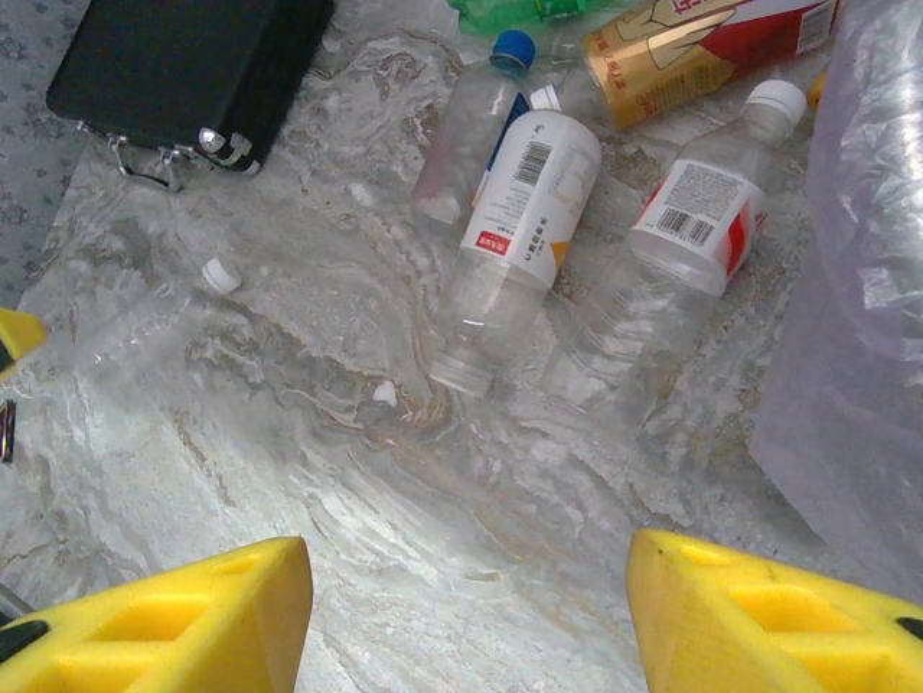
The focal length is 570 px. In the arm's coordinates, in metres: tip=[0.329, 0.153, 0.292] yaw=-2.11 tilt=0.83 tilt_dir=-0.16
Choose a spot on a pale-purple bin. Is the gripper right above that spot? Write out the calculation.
Pale-purple bin: pixel (866, 289)
Where the gripper would land: (646, 535)
Error right in the image ≈ 0.062 m
Error up in the image ≈ 0.035 m
Image right, in the arm's axes = (cos(yaw), sin(yaw)) = (cos(-2.11), sin(-2.11)) = (-0.513, -0.858)
Image up, in the arm's axes = (-sin(yaw), cos(yaw)) = (0.858, -0.513)
Move = error right × image right + error up × image up = 0.062 × (-0.513, -0.858) + 0.035 × (0.858, -0.513) = (-0.002, -0.071) m
Goal = tip + move = (0.329, 0.153) + (-0.002, -0.071) = (0.327, 0.082) m
Length of the move = √((-0.002)² + (-0.071)²) = 0.071 m
Lined up (within 0.02 m)? 0.071 ≥ 0.02, so no
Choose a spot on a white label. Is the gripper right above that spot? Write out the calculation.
White label: pixel (527, 217)
Where the gripper would land: (646, 535)
Error right in the image ≈ -0.042 m
Error up in the image ≈ 0.187 m
Image right, in the arm's axes = (cos(yaw), sin(yaw)) = (cos(-2.11), sin(-2.11)) = (-0.513, -0.858)
Image up, in the arm's axes = (-sin(yaw), cos(yaw)) = (0.858, -0.513)
Move = error right × image right + error up × image up = -0.042 × (-0.513, -0.858) + 0.187 × (0.858, -0.513) = (0.182, -0.060) m
Goal = tip + move = (0.329, 0.153) + (0.182, -0.060) = (0.511, 0.093) m
Length of the move = √(0.182² + (-0.060)²) = 0.192 m
Lined up (within 0.02 m)? 0.192 ≥ 0.02, so no
